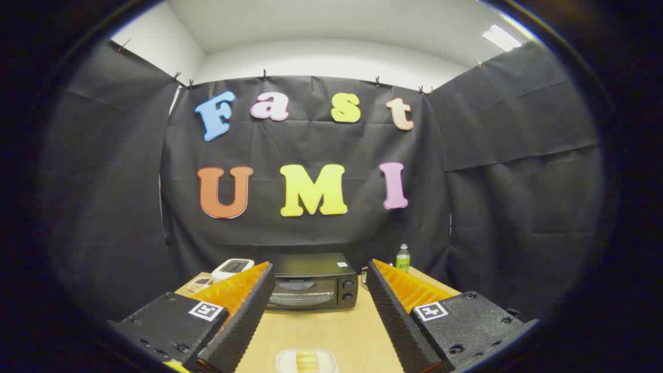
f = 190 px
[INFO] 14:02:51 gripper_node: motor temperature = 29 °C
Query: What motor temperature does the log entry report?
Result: 29 °C
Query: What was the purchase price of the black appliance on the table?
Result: The photo cannot show its price.
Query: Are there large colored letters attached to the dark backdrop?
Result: Yes, there are.
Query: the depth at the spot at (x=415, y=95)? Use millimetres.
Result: The spot at (x=415, y=95) sits about 1253mm away.
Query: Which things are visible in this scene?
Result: The scene contains colored letters on black curtains, a black toaster oven, a bottle, a white object, a pale item with yellow contents, a wooden table and two gripper fingers.
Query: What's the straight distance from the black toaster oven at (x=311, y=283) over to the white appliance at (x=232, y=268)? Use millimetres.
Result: Approximately 310mm.
